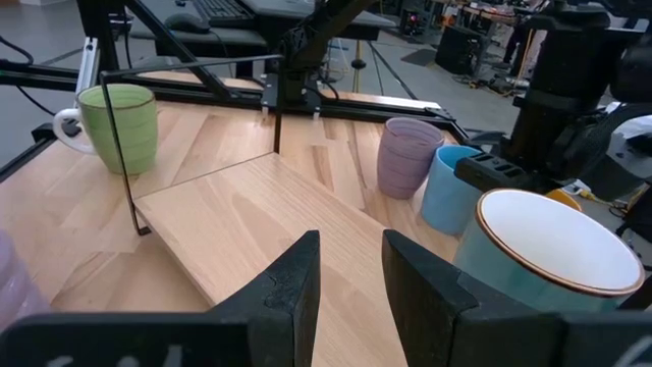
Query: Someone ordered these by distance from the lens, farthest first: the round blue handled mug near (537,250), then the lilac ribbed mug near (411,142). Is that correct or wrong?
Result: wrong
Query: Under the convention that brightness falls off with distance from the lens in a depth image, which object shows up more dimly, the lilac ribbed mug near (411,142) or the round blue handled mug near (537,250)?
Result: the lilac ribbed mug
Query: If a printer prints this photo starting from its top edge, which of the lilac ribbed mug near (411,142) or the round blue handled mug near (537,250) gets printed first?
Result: the lilac ribbed mug
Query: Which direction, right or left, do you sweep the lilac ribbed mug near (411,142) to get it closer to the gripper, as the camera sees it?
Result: left
